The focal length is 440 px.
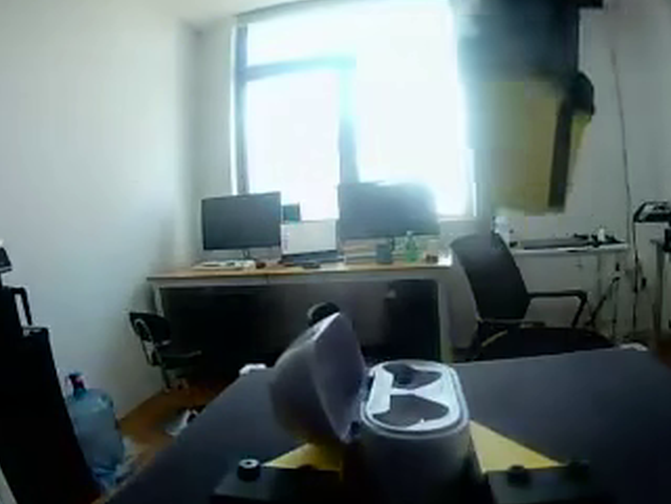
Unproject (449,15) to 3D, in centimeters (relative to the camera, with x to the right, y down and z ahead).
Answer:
(66.1, -148.7, 241.9)

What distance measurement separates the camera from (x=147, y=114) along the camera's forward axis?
238.1 cm

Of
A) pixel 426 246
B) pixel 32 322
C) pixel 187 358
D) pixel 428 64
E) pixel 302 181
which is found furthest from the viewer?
pixel 302 181

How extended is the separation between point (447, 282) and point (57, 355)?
1854mm

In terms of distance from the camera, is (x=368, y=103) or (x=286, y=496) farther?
(x=368, y=103)

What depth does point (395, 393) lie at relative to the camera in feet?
0.323

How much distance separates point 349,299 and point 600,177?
1.681 meters

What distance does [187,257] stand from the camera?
2.756m

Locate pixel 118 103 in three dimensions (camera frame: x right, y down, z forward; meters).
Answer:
(-1.217, -0.795, 2.126)

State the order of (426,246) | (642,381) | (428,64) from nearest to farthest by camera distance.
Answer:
1. (642,381)
2. (426,246)
3. (428,64)

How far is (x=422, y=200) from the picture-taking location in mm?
2228

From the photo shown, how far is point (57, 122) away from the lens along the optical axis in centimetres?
171.7

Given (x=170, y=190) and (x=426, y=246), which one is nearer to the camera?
(x=426, y=246)

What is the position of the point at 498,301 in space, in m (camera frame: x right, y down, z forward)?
(0.631, 0.194, 1.636)

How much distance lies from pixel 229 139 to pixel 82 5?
1.358 metres

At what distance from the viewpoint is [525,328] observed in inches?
63.94

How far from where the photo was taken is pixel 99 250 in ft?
6.589

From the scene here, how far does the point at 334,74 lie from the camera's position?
8.713 feet

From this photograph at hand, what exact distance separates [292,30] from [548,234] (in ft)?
6.896

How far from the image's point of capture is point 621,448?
341mm

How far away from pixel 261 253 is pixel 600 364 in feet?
7.306

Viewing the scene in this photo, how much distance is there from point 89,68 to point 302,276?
155.8 centimetres

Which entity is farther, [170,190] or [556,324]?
[170,190]
